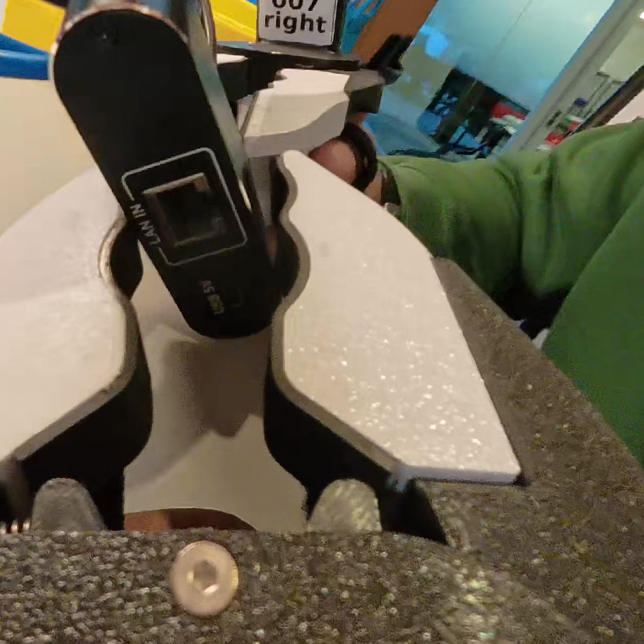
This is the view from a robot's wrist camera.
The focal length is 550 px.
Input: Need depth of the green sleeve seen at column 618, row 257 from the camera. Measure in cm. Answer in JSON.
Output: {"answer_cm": 35.7}
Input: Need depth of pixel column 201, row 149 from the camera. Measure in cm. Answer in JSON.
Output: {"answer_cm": 8.6}
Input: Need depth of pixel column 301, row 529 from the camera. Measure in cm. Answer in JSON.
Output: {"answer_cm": 22.3}
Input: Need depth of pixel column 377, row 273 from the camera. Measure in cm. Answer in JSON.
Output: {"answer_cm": 9.5}
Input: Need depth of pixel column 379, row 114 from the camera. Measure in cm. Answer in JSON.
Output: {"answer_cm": 477.3}
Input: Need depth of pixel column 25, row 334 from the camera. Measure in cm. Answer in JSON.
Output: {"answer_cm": 7.4}
